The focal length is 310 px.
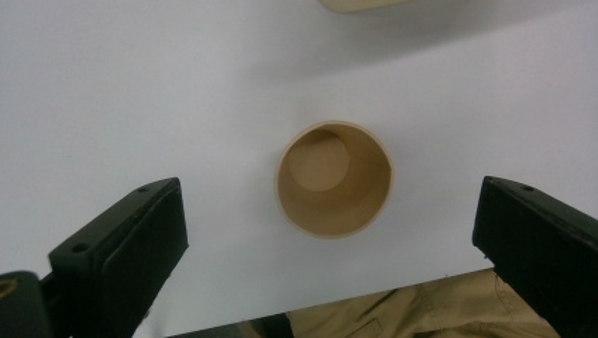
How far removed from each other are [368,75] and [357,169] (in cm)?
7.9

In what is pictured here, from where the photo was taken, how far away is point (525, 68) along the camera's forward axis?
259 mm

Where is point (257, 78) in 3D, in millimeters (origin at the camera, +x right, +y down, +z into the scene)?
(-34, -74, 246)

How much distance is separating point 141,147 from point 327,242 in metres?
0.181

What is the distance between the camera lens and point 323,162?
26.3 centimetres

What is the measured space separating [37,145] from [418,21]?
0.324 m

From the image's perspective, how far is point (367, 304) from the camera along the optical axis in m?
0.413

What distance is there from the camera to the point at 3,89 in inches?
9.29

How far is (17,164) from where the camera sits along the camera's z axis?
0.815ft

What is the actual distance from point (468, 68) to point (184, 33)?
9.21 inches

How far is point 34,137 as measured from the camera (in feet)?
0.803

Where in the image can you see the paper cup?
(333, 178)

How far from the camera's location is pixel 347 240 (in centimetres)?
28.2

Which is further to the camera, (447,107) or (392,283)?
(392,283)

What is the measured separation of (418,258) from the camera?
0.291m

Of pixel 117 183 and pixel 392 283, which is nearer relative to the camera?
pixel 117 183

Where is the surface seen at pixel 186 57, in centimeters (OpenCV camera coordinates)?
(-8.8, -8.8, 24.0)

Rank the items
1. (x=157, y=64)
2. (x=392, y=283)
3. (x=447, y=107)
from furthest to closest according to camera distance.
(x=392, y=283)
(x=447, y=107)
(x=157, y=64)
